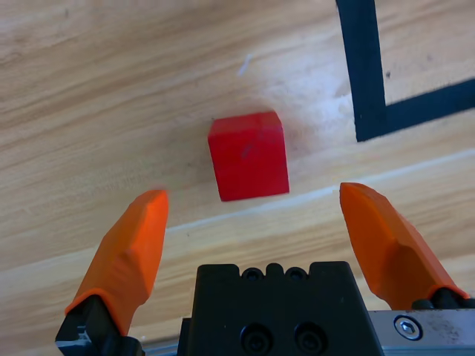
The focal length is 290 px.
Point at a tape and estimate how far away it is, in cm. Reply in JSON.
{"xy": [367, 74], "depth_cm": 17.7}
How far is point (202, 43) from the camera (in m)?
0.172
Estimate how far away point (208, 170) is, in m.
0.205
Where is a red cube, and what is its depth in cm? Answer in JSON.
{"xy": [249, 156], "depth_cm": 15.7}
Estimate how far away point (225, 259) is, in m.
0.237
